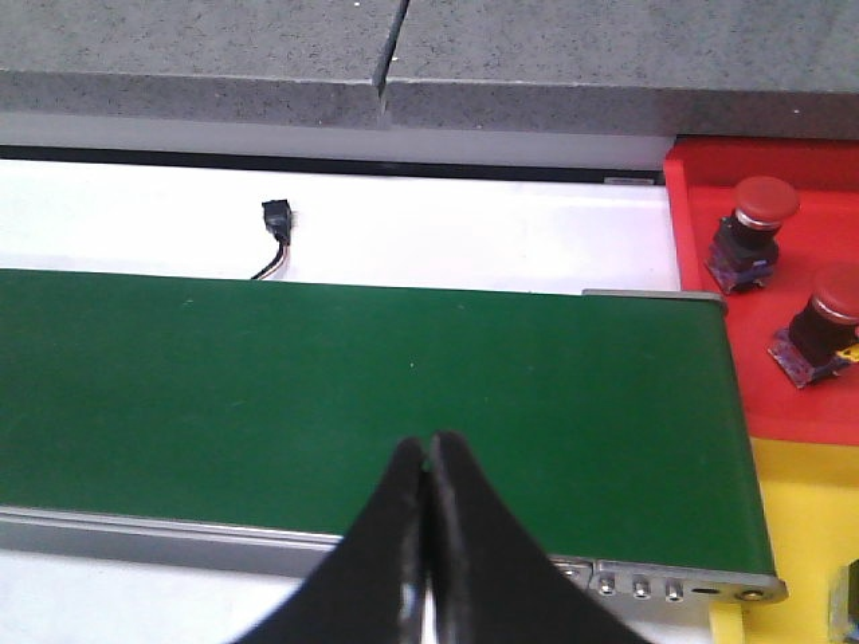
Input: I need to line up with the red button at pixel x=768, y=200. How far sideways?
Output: 200 mm right
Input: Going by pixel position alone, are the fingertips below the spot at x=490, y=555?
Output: no
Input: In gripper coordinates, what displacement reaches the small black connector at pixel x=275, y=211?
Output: 123 mm left / 41 mm down / 413 mm forward
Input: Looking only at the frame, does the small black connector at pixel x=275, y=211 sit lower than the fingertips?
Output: no
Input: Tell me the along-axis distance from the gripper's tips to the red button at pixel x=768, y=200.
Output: 300 mm
